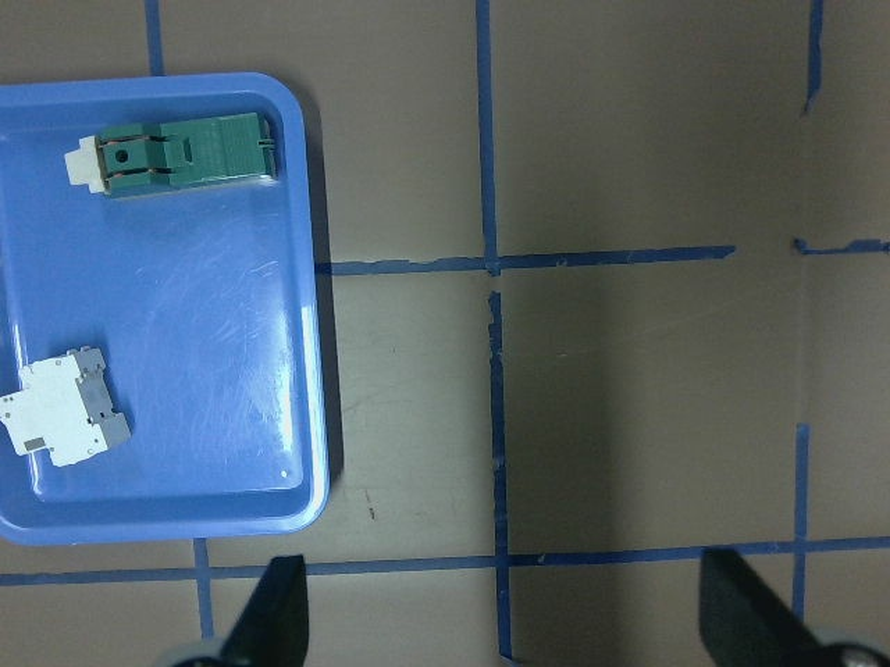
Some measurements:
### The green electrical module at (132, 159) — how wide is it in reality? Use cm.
4.5

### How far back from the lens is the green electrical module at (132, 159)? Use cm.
42.7

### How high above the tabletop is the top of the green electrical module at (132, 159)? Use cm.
4.7

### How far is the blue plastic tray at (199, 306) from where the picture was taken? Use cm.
48.4

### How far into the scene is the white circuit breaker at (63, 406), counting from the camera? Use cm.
45.6

